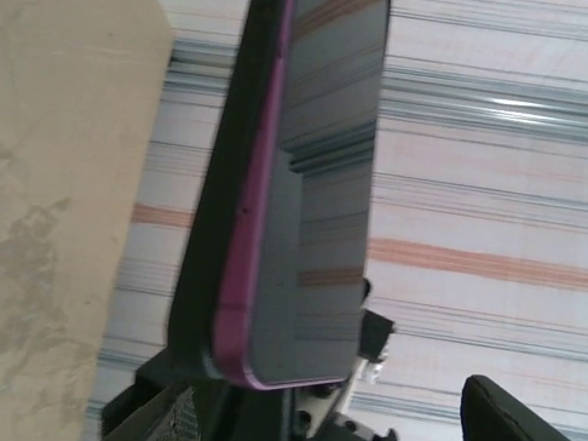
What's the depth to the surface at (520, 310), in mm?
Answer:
681 millimetres
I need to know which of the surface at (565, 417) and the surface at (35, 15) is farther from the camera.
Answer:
The surface at (565, 417)
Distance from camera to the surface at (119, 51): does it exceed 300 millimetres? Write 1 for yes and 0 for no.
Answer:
1
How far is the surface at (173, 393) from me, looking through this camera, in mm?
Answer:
89 millimetres
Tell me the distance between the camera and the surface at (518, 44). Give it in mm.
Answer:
612 millimetres
